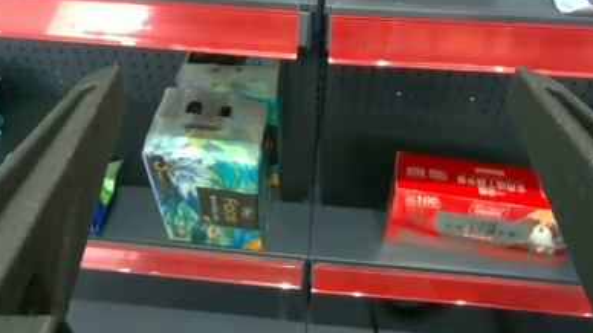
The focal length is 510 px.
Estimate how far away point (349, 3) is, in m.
0.407
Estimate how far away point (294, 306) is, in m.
0.875
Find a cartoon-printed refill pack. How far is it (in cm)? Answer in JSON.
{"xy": [468, 205], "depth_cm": 62.5}
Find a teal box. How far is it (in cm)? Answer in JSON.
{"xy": [202, 144], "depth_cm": 56.8}
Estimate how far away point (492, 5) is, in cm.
40.8
